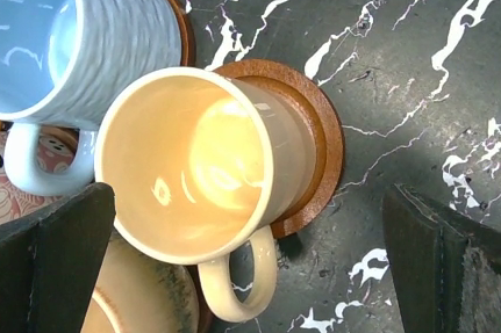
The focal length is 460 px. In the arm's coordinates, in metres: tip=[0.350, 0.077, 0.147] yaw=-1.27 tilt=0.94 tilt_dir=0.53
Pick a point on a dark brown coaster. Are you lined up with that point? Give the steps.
Dark brown coaster: at (277, 78)
Going straight down, the gripper lands at: (273, 184)
Offset right in the picture ≈ -0.021 m
Offset up in the picture ≈ 0.057 m
Picture right, in the arm's axes = (cos(yaw), sin(yaw)) = (cos(-1.27), sin(-1.27)) = (0.296, -0.955)
Picture up, in the arm's axes = (-sin(yaw), cos(yaw)) = (0.955, 0.296)
Move = offset right * picture right + offset up * picture up = -0.021 * (0.296, -0.955) + 0.057 * (0.955, 0.296) = (0.048, 0.037) m
Target = tip + move = (0.350, 0.077) + (0.048, 0.037) = (0.398, 0.114) m
Distance to move = sqrt(0.048^2 + 0.037^2) = 0.061 m
Lined up (within 0.02 m)? 0.061 >= 0.02, so no
